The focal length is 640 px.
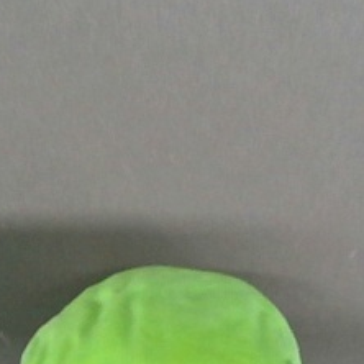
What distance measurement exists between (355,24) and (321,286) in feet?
0.222

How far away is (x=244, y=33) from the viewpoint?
15.7 centimetres

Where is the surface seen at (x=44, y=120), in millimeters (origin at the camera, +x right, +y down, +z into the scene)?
(-34, -15, 159)

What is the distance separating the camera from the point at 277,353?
4.89 inches

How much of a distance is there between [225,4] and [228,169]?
0.132 feet

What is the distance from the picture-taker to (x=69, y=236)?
6.47 inches

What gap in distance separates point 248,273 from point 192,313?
0.045 m

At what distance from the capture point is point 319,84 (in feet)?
0.525

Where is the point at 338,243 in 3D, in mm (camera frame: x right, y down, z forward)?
(42, 16, 167)

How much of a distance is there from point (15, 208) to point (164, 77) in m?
0.050

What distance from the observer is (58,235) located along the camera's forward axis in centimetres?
16.4

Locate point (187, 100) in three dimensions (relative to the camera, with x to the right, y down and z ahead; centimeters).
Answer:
(0.1, -2.0, 16.0)

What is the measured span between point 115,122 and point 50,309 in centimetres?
5.3

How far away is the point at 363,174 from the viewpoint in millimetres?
164

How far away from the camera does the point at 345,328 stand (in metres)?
0.171

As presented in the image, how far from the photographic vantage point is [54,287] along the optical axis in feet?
0.546

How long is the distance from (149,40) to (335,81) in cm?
4.7

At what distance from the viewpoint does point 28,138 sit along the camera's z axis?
16.0 cm
